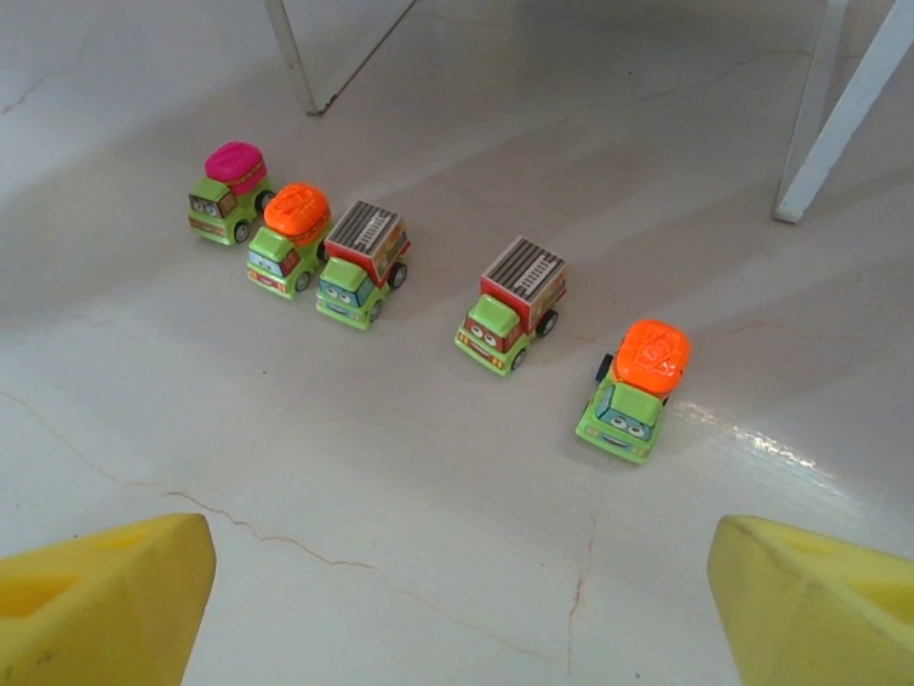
Sliding the orange-topped toy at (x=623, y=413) straight sideways out of the frame, which way is the shorter trip, left or right?
A: right
B: left
=> A
If this image were split down the middle into two tiles, which tile would hold the orange-topped toy, left or right?
A: left
B: right
=> B
Discarding the one that sits higher in the picture, which of the orange-topped toy or the truck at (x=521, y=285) is kept?
A: the orange-topped toy
B: the truck
=> A
